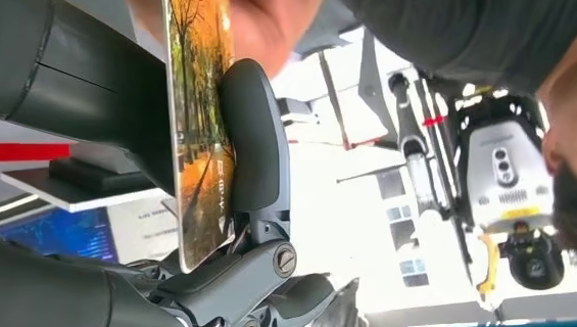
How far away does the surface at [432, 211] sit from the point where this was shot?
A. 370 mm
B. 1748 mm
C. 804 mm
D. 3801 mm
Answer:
B. 1748 mm
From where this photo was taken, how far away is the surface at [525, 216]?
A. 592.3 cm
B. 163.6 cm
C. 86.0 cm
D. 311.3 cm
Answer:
B. 163.6 cm
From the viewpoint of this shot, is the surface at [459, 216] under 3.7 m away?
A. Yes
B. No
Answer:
A. Yes
